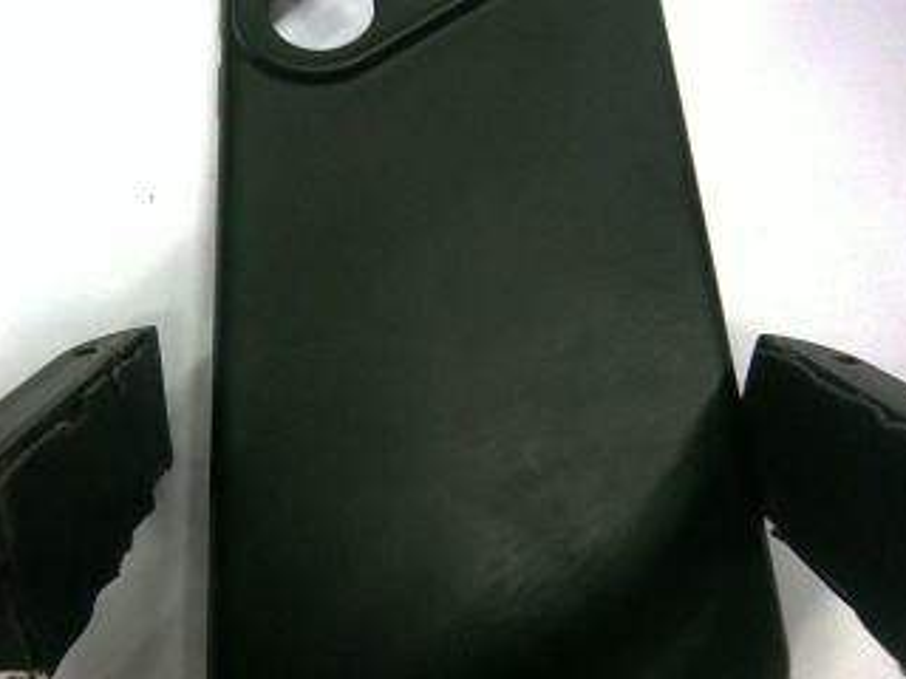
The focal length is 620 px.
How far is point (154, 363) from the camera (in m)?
0.08
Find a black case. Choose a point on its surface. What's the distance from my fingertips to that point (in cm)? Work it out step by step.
Where the fingertips would meet: pixel (446, 381), depth ≈ 11.4 cm
Black case: pixel (488, 510), depth ≈ 8.4 cm
Forward = object depth − fingertip depth = 8.4 − 11.4 = -3.0 cm
Right of the fingertips ≈ 0.3 cm
Down from the fingertips ≈ 1.6 cm
Distance = √(forward² + right² + down²) = √((-3.0)² + 0.3² + 1.6²) = 3.4 cm
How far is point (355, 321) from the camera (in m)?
0.09
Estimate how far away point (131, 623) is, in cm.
8.9
